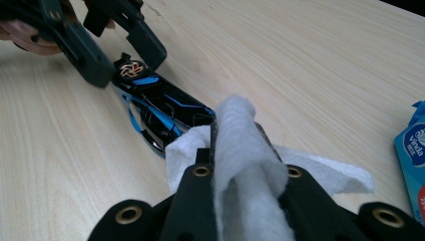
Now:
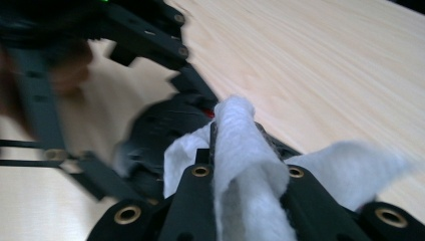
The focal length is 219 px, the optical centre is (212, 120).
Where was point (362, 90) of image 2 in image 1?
[296, 67]
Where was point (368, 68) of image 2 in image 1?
[307, 49]
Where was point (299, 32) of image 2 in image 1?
[253, 22]
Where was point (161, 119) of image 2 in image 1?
moved
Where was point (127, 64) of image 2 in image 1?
moved
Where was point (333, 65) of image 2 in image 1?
[276, 48]
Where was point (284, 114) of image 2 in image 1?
[224, 89]
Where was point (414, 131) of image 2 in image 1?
[331, 96]
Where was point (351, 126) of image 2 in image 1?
[279, 95]
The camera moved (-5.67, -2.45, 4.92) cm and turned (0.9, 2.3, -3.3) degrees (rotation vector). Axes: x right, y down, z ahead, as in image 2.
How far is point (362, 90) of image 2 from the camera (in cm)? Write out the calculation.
Match in image 1: (296, 67)
Lens distortion: small
Corrected for the turn = (296, 67) rotated by (-0.9, -2.3, 3.3) degrees = (289, 76)
Disparity in x = 289 - 362 = -73 px
Pixels from centre = 289 - 212 = 77 px
Depth = (focal length * move right - pixels from centre * move ahead) / disparity = (219 * (-5.67) - 77 * 4.92) / (-73) = (-1241.73 - 378.84) / (-73) = -1620.57 / (-73) = 22.2 cm
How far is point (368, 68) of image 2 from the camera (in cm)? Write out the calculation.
Match in image 1: (307, 49)
Lens distortion: small
Corrected for the turn = (307, 49) rotated by (-0.9, -2.3, 3.3) degrees = (300, 59)
Disparity in x = 300 - 368 = -68 px
Pixels from centre = 300 - 212 = 88 px
Depth = (focal length * move right - pixels from centre * move ahead) / disparity = (219 * (-5.67) - 88 * 4.92) / (-68) = (-1241.73 - 432.96) / (-68) = -1674.69 / (-68) = 24.6 cm
